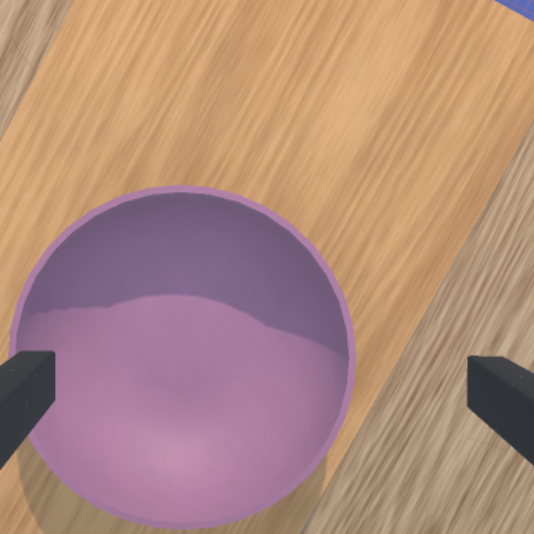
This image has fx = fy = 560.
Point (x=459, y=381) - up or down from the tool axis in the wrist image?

down

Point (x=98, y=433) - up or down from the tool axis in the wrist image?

down

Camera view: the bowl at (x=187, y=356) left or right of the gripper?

left

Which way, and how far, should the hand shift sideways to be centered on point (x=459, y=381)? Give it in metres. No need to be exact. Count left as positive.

-0.11

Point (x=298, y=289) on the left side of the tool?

No

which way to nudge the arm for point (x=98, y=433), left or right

left

